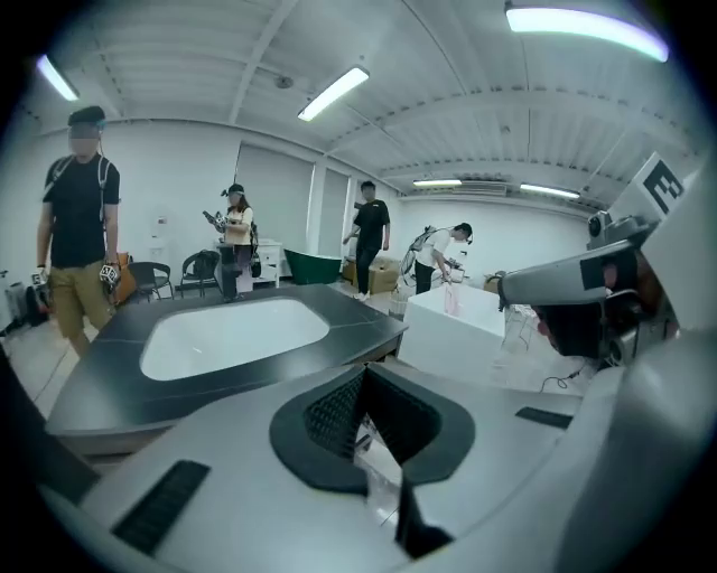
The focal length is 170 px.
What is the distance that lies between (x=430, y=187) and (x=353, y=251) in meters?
3.06

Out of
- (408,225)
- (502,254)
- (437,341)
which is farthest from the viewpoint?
(408,225)

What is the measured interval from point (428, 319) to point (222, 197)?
332.4cm

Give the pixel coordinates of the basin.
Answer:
(230, 335)

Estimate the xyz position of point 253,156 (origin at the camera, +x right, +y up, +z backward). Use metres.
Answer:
(-1.918, 2.274, -2.283)

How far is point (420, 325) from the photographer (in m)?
1.26

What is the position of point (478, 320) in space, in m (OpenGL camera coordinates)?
(1.534, -0.489, -1.928)

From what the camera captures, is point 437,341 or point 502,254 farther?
point 502,254

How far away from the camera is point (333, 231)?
4048 mm

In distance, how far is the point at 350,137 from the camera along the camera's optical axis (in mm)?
2460

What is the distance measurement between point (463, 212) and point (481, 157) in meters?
1.91

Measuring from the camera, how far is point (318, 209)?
137.39 inches

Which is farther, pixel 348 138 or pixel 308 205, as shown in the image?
pixel 308 205

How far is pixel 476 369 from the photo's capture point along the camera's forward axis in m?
0.96

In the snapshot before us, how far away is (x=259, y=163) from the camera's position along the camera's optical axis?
2408mm

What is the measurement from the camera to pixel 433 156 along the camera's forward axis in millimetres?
2828

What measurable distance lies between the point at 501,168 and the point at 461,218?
6.635 ft

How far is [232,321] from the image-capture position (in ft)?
1.42
